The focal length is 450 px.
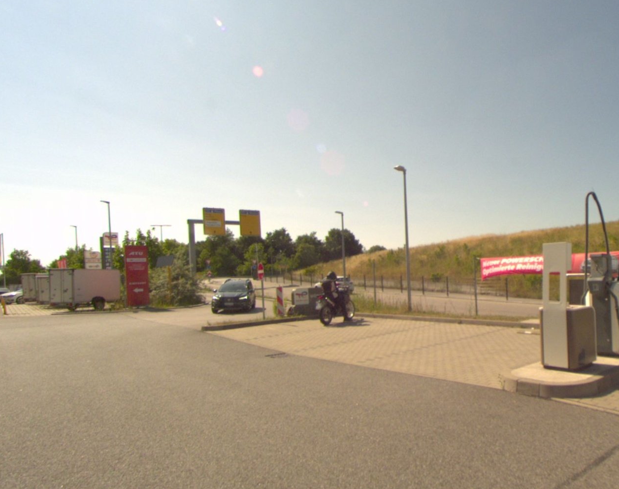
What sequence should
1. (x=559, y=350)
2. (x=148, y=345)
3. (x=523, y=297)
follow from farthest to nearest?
1. (x=523, y=297)
2. (x=148, y=345)
3. (x=559, y=350)

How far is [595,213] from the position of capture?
6.02 meters

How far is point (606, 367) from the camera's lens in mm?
5398

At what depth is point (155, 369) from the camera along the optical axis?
387 inches

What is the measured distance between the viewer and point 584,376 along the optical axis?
4.90 metres

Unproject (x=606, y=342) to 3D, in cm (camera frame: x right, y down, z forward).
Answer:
(418, 137, 543)

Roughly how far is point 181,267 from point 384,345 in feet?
79.3

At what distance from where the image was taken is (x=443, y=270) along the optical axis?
4383 centimetres

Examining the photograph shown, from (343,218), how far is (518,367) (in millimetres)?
17472

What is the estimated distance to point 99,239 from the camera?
5173 centimetres

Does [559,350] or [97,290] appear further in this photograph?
[97,290]

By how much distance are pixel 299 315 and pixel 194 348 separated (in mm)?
5068

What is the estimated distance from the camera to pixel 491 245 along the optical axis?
148ft

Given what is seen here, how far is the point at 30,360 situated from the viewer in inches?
482

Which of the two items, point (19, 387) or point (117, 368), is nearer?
point (19, 387)

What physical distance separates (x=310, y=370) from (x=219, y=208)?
156 feet

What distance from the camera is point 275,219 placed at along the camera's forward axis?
5673cm

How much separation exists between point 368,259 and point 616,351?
53.3 metres

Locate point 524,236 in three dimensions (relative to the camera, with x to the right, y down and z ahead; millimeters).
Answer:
(23989, -1112, 45878)

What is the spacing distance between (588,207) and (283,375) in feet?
19.1

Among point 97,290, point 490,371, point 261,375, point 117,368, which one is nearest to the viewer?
point 490,371

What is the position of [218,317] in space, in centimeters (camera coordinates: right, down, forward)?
(-385, 347, 2272)

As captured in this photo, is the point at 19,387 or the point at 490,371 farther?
the point at 19,387
